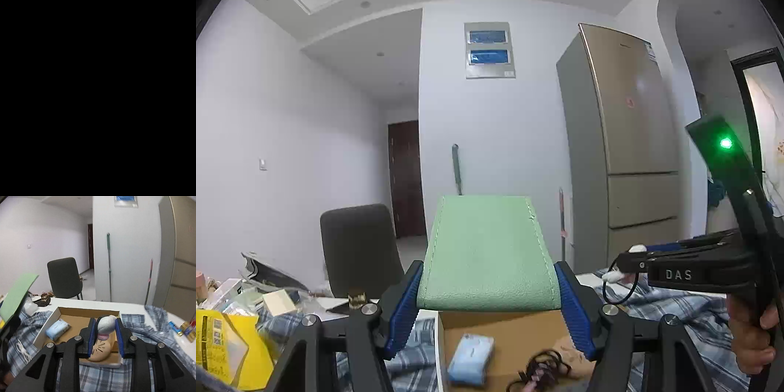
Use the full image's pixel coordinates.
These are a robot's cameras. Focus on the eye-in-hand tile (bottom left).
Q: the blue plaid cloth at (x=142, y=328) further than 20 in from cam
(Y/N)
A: N
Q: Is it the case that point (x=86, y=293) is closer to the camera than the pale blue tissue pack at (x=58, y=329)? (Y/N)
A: N
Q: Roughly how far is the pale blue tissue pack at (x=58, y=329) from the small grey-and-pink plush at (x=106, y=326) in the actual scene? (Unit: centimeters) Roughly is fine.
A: 21 cm
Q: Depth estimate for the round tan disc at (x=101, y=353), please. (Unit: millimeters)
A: 198 mm
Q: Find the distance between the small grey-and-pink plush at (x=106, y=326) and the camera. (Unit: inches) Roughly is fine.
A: 4 in
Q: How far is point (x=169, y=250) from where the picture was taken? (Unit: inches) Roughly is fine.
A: 25 in
